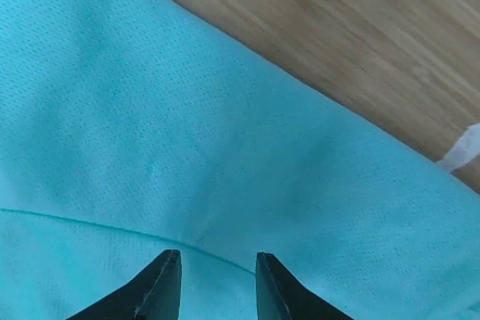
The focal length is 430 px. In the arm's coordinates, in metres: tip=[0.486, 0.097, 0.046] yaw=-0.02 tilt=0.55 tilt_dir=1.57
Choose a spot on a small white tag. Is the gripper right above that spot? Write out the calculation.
Small white tag: pixel (466, 145)
Spot straight below the gripper: (216, 243)
Error right in the image ≈ 0.091 m
Error up in the image ≈ 0.039 m
Image right, in the arm's axes = (cos(yaw), sin(yaw)) = (cos(-0.02), sin(-0.02)) = (1.000, -0.020)
Image up, in the arm's axes = (-sin(yaw), cos(yaw)) = (0.020, 1.000)
Move = error right × image right + error up × image up = 0.091 × (1.000, -0.020) + 0.039 × (0.020, 1.000) = (0.092, 0.037) m
Goal = tip + move = (0.486, 0.097) + (0.092, 0.037) = (0.578, 0.134) m
Length of the move = √(0.092² + 0.037²) = 0.099 m
Lined up (within 0.02 m)? 0.099 ≥ 0.02, so no
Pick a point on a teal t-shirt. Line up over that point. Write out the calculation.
Teal t-shirt: pixel (146, 113)
Spot straight below the gripper: (216, 243)
Error right in the image ≈ -0.025 m
Error up in the image ≈ 0.049 m
Image right, in the arm's axes = (cos(yaw), sin(yaw)) = (cos(-0.02), sin(-0.02)) = (1.000, -0.020)
Image up, in the arm's axes = (-sin(yaw), cos(yaw)) = (0.020, 1.000)
Move = error right × image right + error up × image up = -0.025 × (1.000, -0.020) + 0.049 × (0.020, 1.000) = (-0.024, 0.050) m
Goal = tip + move = (0.486, 0.097) + (-0.024, 0.050) = (0.462, 0.147) m
Length of the move = √((-0.024)² + 0.050²) = 0.055 m
Lined up already (within 0.02 m)? 0.055 ≥ 0.02, so no
